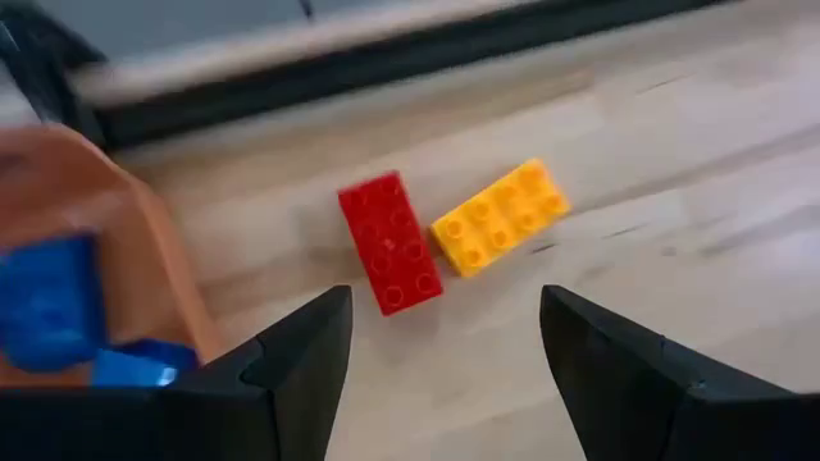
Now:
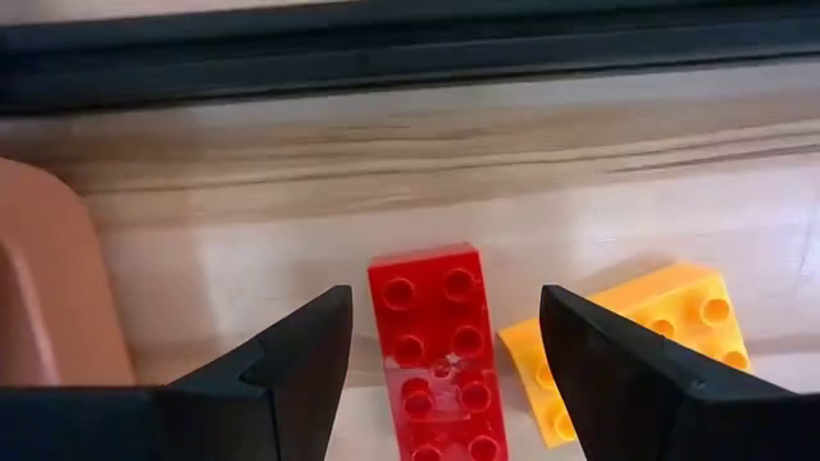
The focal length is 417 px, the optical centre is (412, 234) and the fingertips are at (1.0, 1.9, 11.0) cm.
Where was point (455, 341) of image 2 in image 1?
[395, 225]
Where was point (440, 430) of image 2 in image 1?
[397, 276]
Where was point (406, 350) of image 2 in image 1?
[367, 234]
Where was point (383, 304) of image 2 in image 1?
[349, 211]
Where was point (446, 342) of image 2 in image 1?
[390, 226]
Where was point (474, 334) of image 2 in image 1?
[406, 219]
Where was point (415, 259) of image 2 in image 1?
[365, 183]
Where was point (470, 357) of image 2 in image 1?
[406, 232]
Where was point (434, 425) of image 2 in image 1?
[393, 274]
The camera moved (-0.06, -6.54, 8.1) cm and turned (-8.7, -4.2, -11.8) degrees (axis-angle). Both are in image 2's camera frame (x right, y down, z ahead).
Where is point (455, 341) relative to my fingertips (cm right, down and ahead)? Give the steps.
Match in image 1: (395, 225)
Lens distortion: small
Without the rotation = (395, 225) rotated by (8.7, 4.2, 11.8) degrees = (434, 161)
Disparity in y = 161 − 341 = -180 px
Pixels from centre = 161 − 234 = -73 px
Depth = (focal length × move down − pixels from centre × move ahead) ÷ disparity = (417 × (-6.54) − (-73) × 8.1) ÷ (-180) = (-2727.18 − (-591.3)) ÷ (-180) = -2135.88 ÷ (-180) = 11.9 cm
Right of the camera = (x − centre x) × depth ÷ focal length = (455 − 412) × 11.9 ÷ 417 = 1.2 cm
Down from the camera = (y − centre y) × depth ÷ focal length = (341 − 234) × 11.9 ÷ 417 = 3.1 cm
From the fingertips = (right, down, depth) − fingertips = (1.2, 3.1, 11.9) − (1.0, 1.9, 11.0) = (0.2, 1.2, 0.9) cm
Would closing now pinch that exact spot? maybe
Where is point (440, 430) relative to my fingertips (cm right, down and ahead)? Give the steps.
Match in image 1: (397, 276)
Lens distortion: small
Without the rotation = (397, 276) rotated by (8.7, 4.2, 11.8) degrees = (426, 212)
Disparity in y = 212 − 430 = -218 px
Pixels from centre = 212 − 234 = -22 px
Depth = (focal length × move down − pixels from centre × move ahead) ÷ disparity = (417 × (-6.54) − (-22) × 8.1) ÷ (-218) = (-2727.18 − (-178.2)) ÷ (-218) = -2548.98 ÷ (-218) = 11.7 cm
Right of the camera = (x − centre x) × depth ÷ focal length = (440 − 412) × 11.7 ÷ 417 = 0.8 cm
Down from the camera = (y − centre y) × depth ÷ focal length = (430 − 234) × 11.7 ÷ 417 = 5.5 cm
From the fingertips = (right, down, depth) − fingertips = (0.8, 5.5, 11.7) − (1.0, 1.9, 11.0) = (-0.2, 3.6, 0.7) cm
Would closing now pinch that exact spot? no
